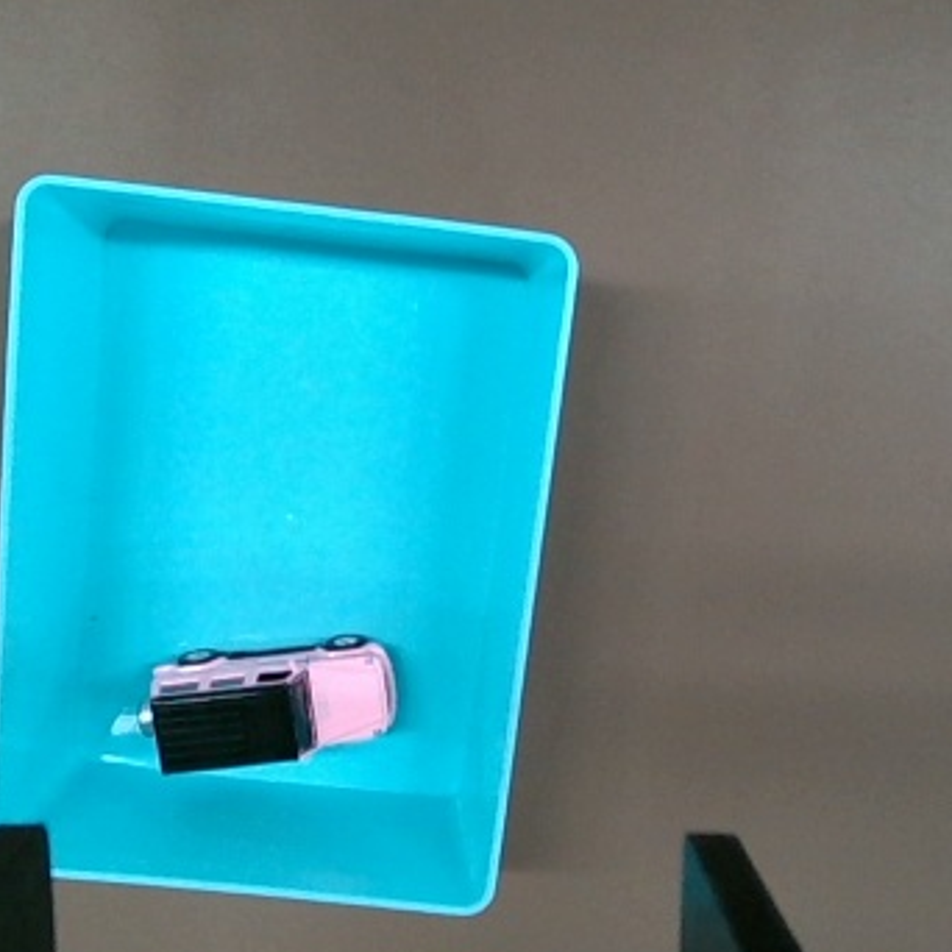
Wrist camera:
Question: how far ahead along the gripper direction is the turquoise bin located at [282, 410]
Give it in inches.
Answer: 16.3 in

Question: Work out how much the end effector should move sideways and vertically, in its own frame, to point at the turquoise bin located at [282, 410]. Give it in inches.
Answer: Left by 2.8 in, up by 1.6 in

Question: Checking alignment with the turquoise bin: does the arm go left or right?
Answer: Left

